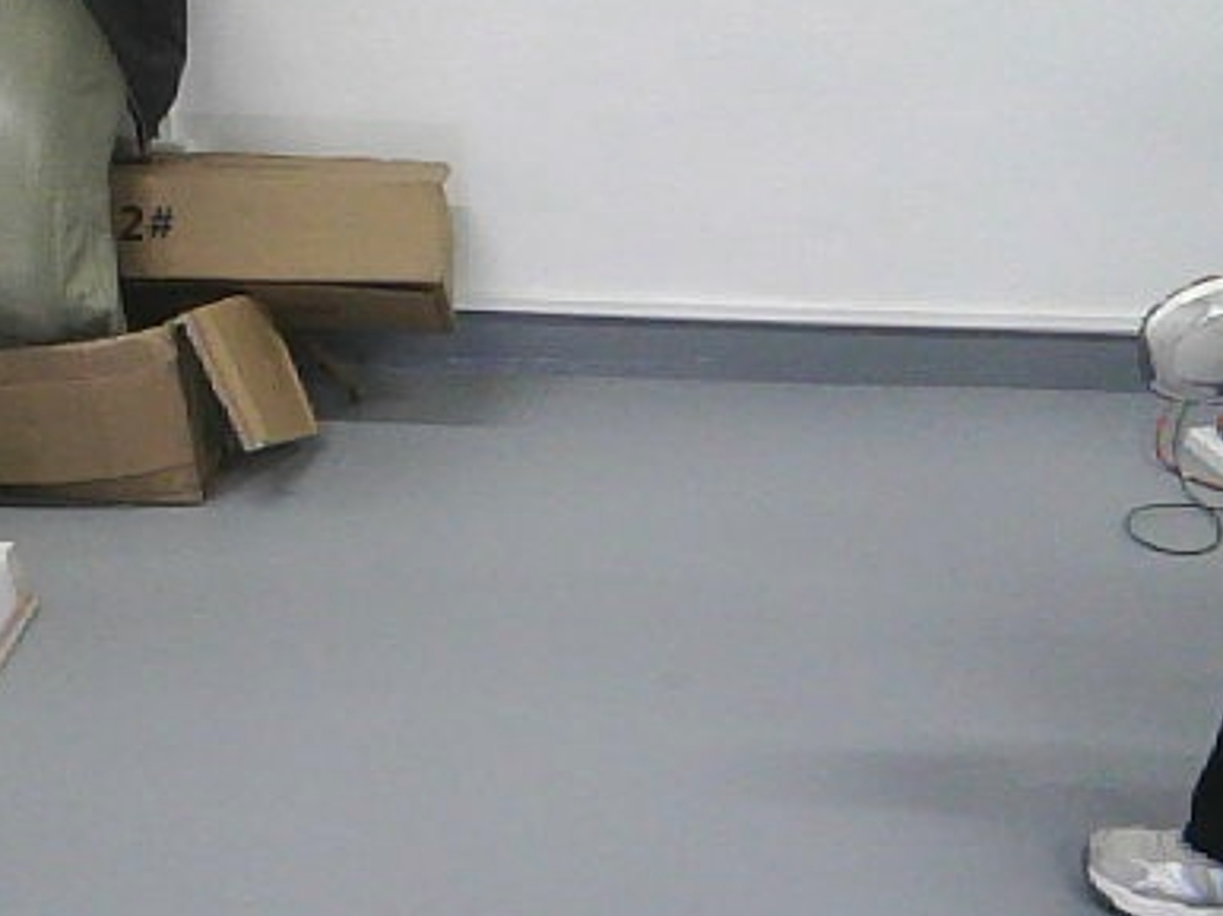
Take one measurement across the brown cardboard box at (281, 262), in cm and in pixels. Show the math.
Real size ~ 25.2 cm
Edge pixels: (280, 324), (284, 156)
Apparent size = sqrt((284 - 280)**2 + (324 - 156)**2) = 168 px
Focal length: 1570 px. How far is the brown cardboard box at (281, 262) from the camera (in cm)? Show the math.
Depth = focal length * real size / apparent size = 1570 * 25.2 / 168 = 235.5 cm
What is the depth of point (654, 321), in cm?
265.9
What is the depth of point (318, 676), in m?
1.87
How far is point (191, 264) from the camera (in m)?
2.31
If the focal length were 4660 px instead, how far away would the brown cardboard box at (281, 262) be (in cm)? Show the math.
Depth = focal length * real size / apparent size = 4660 * 25.2 / 168 = 699.0 cm
